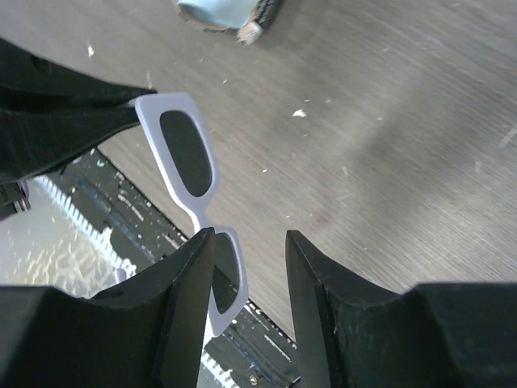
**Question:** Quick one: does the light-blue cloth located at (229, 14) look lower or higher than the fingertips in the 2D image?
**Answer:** higher

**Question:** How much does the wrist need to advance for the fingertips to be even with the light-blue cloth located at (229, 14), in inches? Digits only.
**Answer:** 8.0

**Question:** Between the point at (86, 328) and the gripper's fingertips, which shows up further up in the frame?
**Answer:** the gripper's fingertips

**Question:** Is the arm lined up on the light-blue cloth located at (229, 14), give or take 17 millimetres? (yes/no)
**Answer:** no

